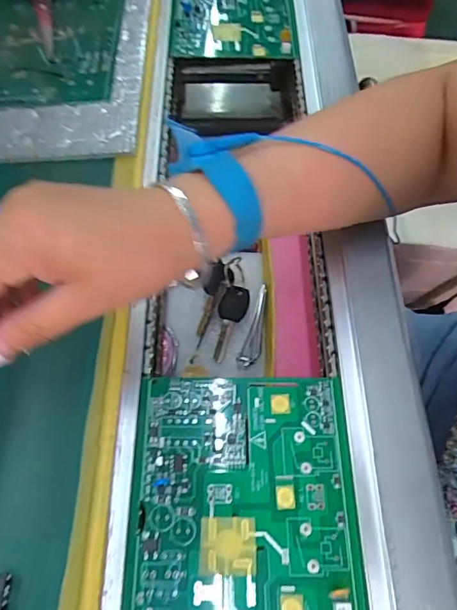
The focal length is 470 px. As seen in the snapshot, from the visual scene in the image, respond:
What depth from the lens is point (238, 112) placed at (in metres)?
0.589

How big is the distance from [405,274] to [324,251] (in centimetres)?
37.3

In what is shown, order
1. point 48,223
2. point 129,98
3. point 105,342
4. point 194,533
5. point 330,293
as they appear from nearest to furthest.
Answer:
point 48,223 → point 194,533 → point 105,342 → point 330,293 → point 129,98

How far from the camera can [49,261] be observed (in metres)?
0.191

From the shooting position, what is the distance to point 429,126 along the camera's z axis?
0.967ft

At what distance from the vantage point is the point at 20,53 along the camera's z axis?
0.420m

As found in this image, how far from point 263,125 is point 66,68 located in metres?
0.204

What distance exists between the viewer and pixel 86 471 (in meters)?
0.254

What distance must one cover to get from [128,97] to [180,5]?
171 mm

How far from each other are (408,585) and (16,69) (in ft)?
1.573

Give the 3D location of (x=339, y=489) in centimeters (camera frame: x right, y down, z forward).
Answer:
(6.3, 10.6, 26.6)

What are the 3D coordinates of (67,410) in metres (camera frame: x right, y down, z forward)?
(-0.098, 0.064, 0.285)

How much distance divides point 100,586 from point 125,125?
0.319 meters

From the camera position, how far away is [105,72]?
1.332 feet

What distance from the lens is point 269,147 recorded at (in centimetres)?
25.4

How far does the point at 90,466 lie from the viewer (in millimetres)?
256

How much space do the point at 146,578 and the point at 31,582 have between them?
0.191ft

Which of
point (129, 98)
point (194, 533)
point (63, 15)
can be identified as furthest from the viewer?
point (63, 15)

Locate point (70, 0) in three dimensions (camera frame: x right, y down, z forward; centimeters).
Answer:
(-15.1, -29.1, 44.6)

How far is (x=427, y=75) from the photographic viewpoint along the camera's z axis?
29.9 centimetres

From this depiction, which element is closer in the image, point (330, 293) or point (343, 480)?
point (343, 480)

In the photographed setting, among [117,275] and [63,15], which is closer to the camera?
[117,275]
